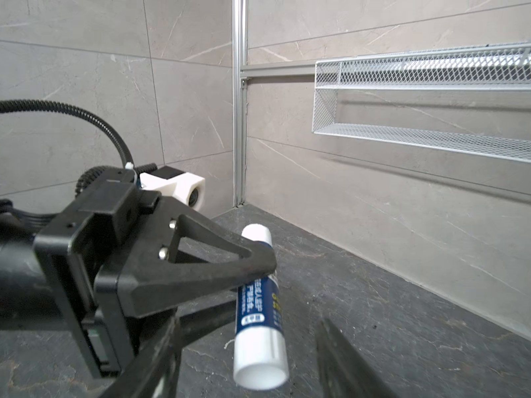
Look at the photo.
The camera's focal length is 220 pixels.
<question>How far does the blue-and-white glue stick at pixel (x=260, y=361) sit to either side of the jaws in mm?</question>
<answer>Right 6mm</answer>
